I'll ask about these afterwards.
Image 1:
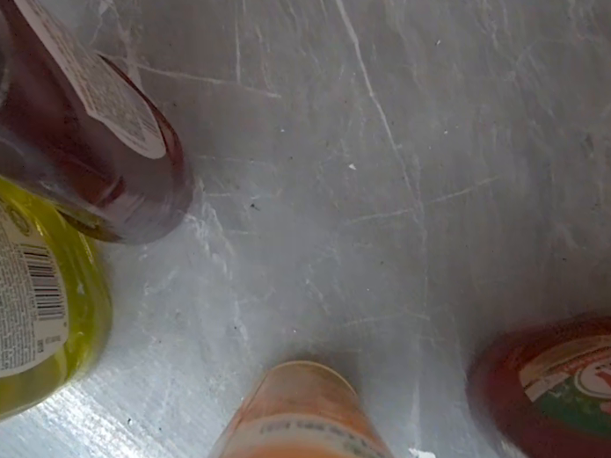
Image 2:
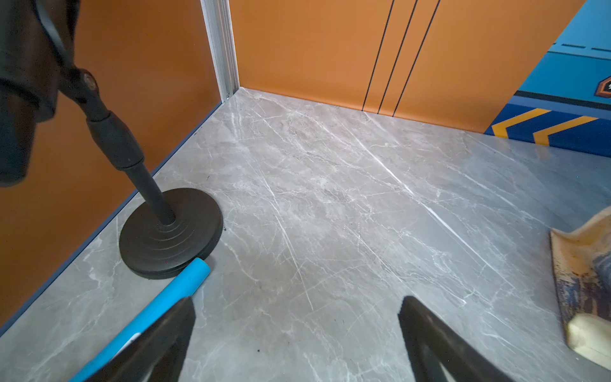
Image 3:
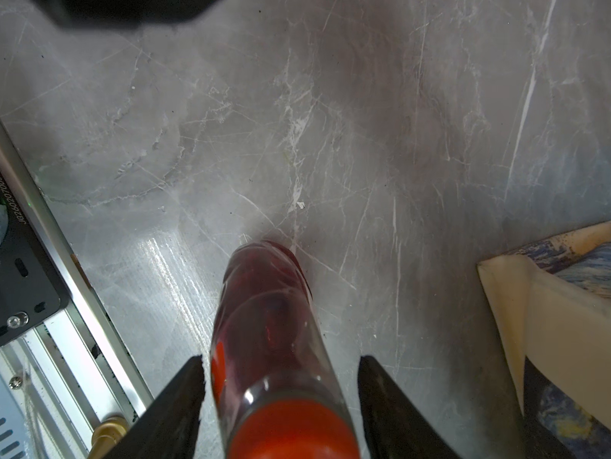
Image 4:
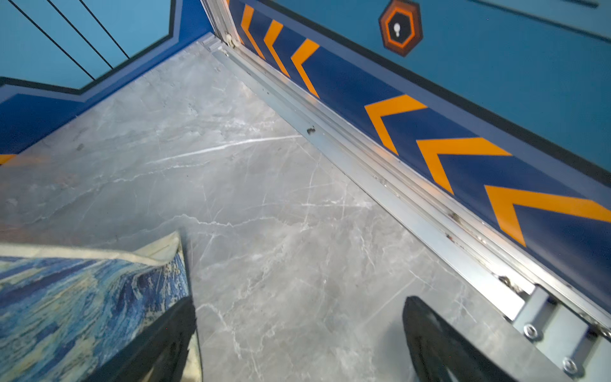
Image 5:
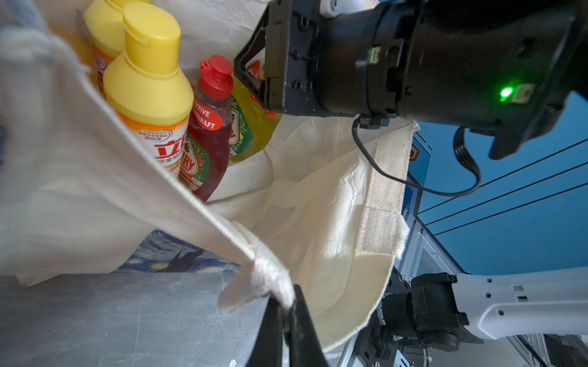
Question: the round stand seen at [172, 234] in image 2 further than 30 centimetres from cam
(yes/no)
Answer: no

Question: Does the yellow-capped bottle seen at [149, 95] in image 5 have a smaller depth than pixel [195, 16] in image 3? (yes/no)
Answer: yes

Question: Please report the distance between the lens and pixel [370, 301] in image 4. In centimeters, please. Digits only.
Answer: 20

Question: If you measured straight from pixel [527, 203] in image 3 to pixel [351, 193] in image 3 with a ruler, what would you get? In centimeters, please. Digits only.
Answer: 18

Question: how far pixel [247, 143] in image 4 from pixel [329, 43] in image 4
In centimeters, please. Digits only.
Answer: 17

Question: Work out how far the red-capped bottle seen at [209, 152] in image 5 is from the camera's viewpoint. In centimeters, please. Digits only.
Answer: 23

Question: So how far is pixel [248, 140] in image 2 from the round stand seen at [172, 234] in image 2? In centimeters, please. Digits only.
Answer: 21

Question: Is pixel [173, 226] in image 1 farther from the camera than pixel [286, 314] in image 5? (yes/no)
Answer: yes

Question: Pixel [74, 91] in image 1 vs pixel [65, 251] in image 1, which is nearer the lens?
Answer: pixel [74, 91] in image 1

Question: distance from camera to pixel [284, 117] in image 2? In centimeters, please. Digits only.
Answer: 45

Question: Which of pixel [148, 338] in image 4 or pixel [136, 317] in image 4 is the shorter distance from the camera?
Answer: pixel [148, 338] in image 4

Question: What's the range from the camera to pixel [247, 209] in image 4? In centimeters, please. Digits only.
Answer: 26

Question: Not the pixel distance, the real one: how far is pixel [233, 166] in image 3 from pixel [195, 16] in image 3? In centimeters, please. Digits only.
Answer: 13

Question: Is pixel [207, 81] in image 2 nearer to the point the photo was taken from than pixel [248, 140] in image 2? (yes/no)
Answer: no

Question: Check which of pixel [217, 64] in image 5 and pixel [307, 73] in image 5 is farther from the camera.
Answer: pixel [217, 64] in image 5

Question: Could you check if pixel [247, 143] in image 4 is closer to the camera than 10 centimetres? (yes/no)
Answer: no

